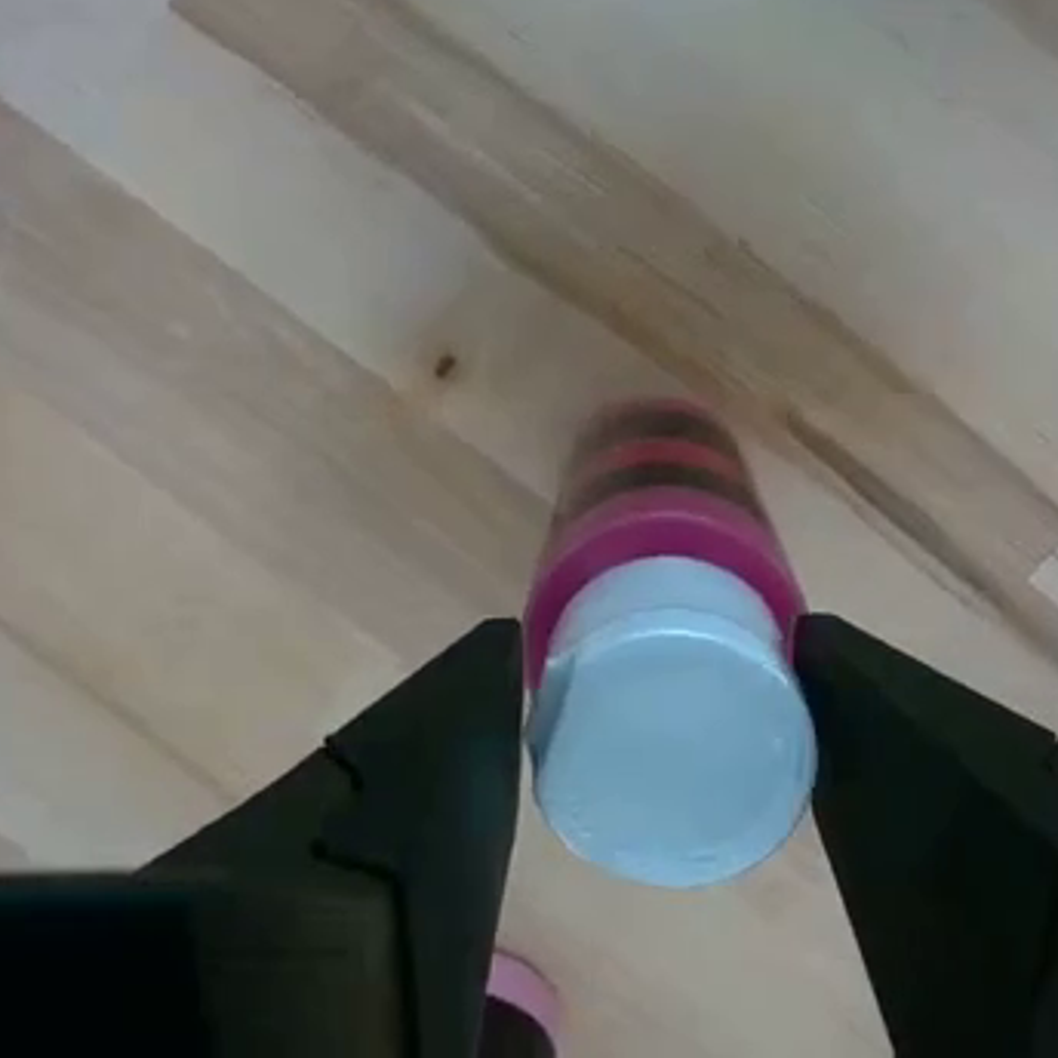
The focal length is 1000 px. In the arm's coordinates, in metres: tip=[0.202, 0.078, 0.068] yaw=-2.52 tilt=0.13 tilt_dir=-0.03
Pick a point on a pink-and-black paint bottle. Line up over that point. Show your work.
Pink-and-black paint bottle: pixel (665, 644)
Going straight down, the gripper lands at: (681, 671)
Offset right in the picture ≈ -0.002 m
Offset up in the picture ≈ 0.011 m
Picture right, in the arm's axes = (cos(yaw), sin(yaw)) = (cos(-2.52), sin(-2.52)) = (-0.813, -0.582)
Picture up, in the arm's axes = (-sin(yaw), cos(yaw)) = (0.582, -0.813)
Move = offset right * picture right + offset up * picture up = -0.002 * (-0.813, -0.582) + 0.011 * (0.582, -0.813) = (0.008, -0.008) m
Goal = tip + move = (0.202, 0.078) + (0.008, -0.008) = (0.210, 0.070) m
Length of the move = sqrt(0.008^2 + (-0.008)^2) = 0.011 m
Lined up before the move (within 0.02 m)? 0.011 < 0.02, so yes
